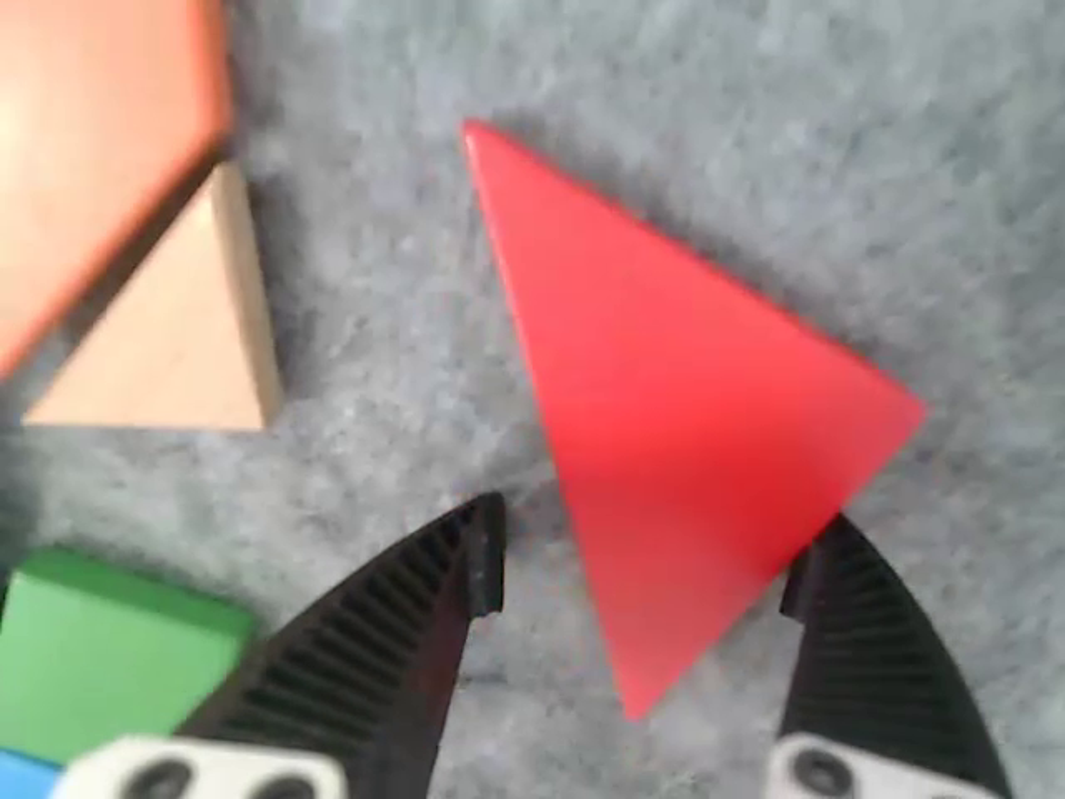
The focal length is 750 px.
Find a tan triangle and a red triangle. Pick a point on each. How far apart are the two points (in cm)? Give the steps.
Tan triangle: pixel (178, 350), depth ≈ 9.7 cm
Red triangle: pixel (716, 428), depth ≈ 9.6 cm
Difference across the image ≈ 6.9 cm
Depth difference = 9.7 − 9.6 = 0.1 cm
Distance = √(difference across the image² + depth difference²) = √(6.9² + 0.1²) = 6.9 cm
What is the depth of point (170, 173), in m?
0.087
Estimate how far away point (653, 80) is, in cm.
8.7
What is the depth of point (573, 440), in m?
0.099
